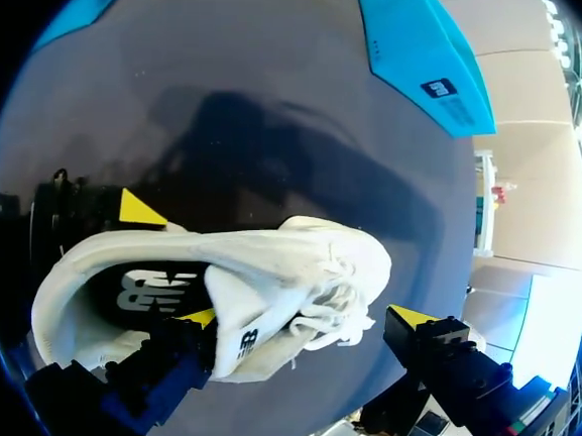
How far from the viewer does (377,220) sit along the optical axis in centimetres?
27.1

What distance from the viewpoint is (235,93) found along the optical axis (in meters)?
0.173

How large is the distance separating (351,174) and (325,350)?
231mm

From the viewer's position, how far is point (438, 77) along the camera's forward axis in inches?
8.49

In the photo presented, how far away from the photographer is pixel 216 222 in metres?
0.174

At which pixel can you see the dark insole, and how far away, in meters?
(145, 291), 0.112 meters

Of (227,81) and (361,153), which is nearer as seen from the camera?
(227,81)

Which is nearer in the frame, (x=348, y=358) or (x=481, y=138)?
(x=348, y=358)

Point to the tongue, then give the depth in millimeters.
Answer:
[243,336], 75 millimeters

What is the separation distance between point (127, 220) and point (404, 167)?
35.5 cm

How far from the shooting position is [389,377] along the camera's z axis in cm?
34.2

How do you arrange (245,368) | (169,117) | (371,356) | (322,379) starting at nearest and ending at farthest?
(245,368) < (169,117) < (322,379) < (371,356)

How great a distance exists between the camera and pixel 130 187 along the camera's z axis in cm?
13.6

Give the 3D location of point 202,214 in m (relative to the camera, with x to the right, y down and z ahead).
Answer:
(-0.075, -0.004, 0.168)

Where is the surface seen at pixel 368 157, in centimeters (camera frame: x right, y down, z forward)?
(10.0, -8.0, 25.8)

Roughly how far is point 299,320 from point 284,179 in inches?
5.22

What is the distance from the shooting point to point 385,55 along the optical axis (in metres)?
0.226

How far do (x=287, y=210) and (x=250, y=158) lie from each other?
0.061 meters

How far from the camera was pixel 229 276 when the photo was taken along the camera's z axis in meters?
0.084
